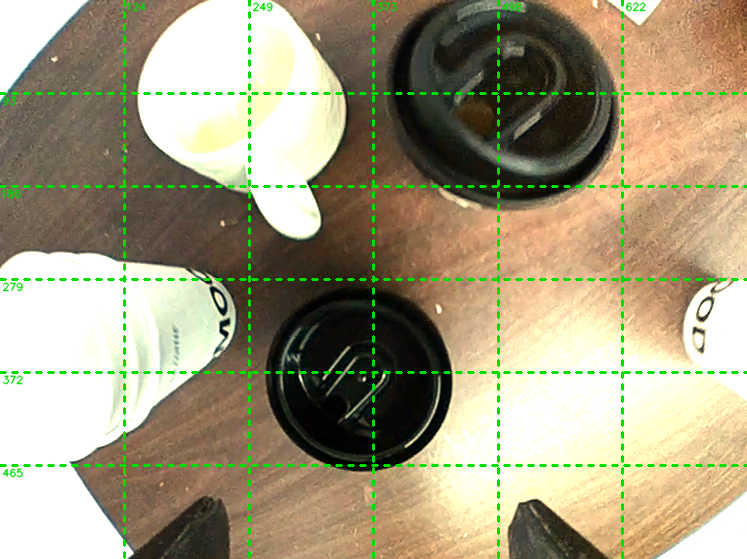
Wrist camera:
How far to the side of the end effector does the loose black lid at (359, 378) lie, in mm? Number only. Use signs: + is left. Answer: 6
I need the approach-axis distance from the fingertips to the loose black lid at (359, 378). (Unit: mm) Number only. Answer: 114
